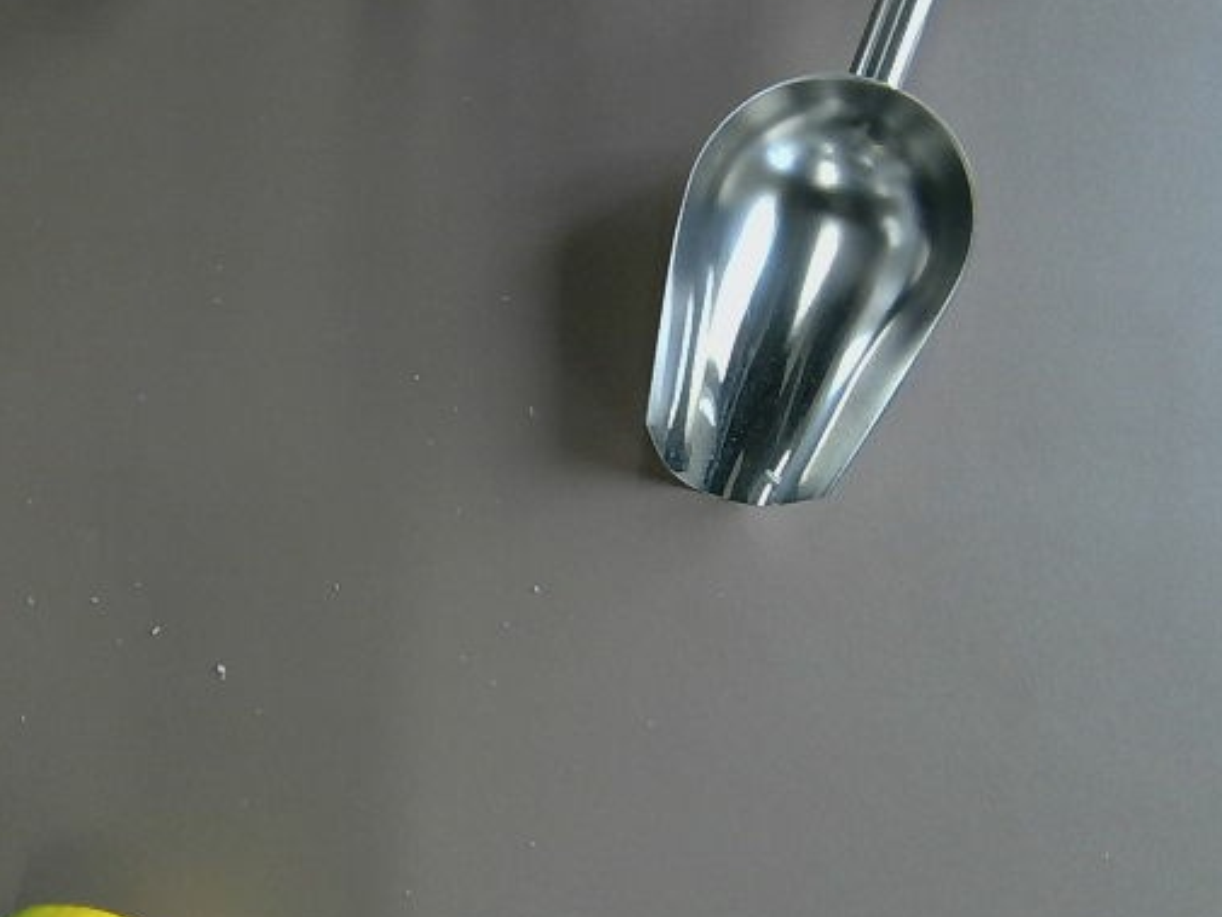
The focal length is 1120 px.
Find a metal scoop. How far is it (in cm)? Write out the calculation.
Location: (821, 235)
Opposite edges: (718, 128), (972, 191)
Span in the image = √((972 - 718)² + (191 - 128)²) = 262 px
Real span ≈ 8.6 cm
Depth = focal length · real span / span in the image = 1120 · 8.6 / 262 = 36.8 cm
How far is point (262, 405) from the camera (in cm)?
40.3
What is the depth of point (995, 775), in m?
0.391
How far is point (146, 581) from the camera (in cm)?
39.4
